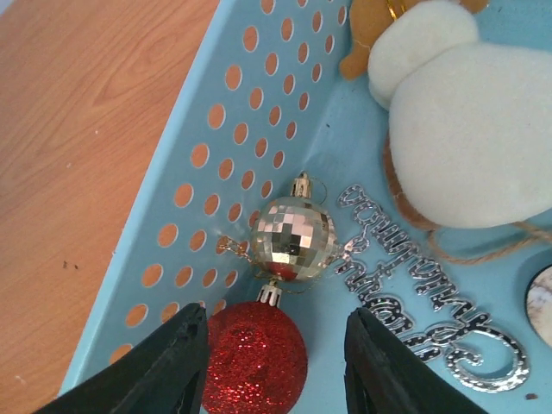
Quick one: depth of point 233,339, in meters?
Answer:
It's roughly 0.127 meters from the lens.
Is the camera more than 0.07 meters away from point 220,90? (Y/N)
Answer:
Y
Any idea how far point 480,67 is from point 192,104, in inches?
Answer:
4.4 inches
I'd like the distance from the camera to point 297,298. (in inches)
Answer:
Roughly 6.4 inches.
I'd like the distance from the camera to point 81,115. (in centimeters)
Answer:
Looks like 26.2 centimeters.
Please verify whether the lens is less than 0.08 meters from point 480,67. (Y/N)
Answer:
N
